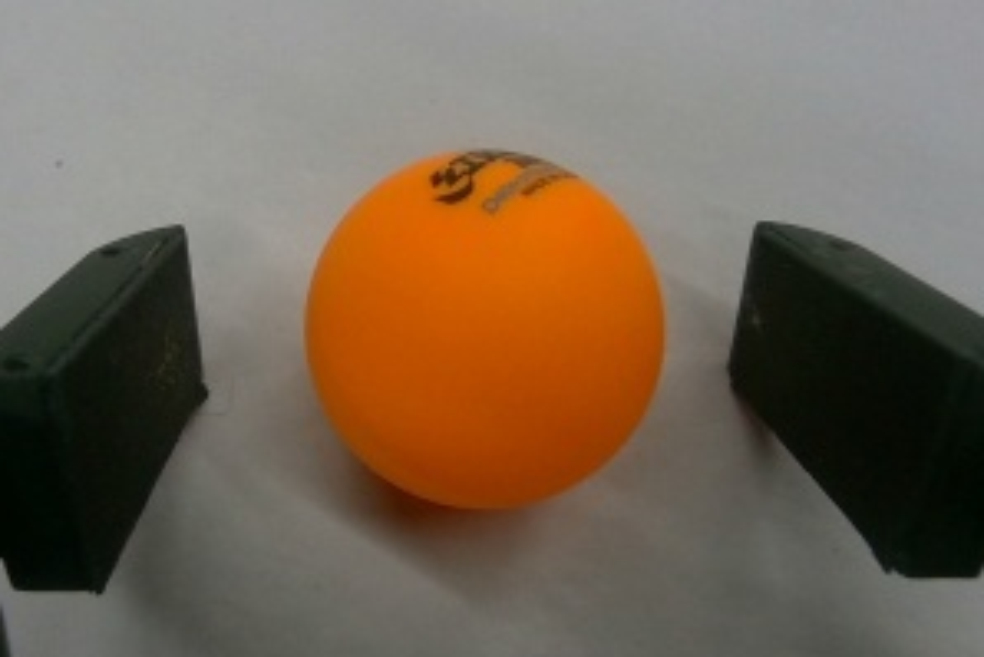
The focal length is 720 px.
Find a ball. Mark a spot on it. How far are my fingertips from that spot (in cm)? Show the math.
Where the fingertips would meet: pixel (471, 325), depth ~ 11.2 cm
Ball: pixel (483, 331), depth ~ 7.3 cm
Ahead = object depth - fingertip depth = 7.3 - 11.2 = -3.9 cm
Right of the fingertips ~ -0.2 cm
Down from the fingertips ~ -0.2 cm
Distance = sqrt(ahead**2 + right**2 + down**2) = sqrt((-3.9)**2 + (-0.2)**2 + (-0.2)**2) = 3.9 cm
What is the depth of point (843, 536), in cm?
9.3
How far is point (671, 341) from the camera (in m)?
0.10
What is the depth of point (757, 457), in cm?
9.7
